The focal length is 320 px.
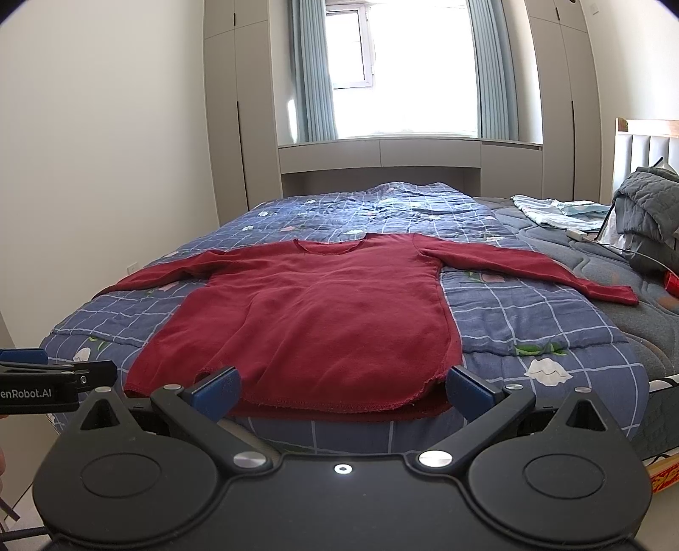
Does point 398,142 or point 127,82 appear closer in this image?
point 127,82

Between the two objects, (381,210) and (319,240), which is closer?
(319,240)

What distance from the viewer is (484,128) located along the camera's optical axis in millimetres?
2085

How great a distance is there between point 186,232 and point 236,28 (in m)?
1.59

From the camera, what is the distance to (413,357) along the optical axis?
0.971 ft

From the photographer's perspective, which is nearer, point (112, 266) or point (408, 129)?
point (112, 266)

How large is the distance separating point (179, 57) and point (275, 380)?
2.31 m

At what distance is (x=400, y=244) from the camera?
2.086 feet

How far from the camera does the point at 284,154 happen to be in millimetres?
2036

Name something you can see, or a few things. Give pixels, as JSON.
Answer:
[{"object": "grey blanket", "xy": [649, 212]}]

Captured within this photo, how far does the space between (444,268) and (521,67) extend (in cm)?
240.7

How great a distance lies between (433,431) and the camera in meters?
0.25

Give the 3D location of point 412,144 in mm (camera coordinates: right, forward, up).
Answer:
(445, 1886, 962)

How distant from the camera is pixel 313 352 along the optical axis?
312 mm

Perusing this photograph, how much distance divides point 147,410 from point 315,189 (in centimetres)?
241.3

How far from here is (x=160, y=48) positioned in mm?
1288

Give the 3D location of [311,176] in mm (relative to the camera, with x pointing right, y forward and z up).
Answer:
(-245, 2298, 871)

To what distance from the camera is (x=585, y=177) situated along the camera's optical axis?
66.80 inches
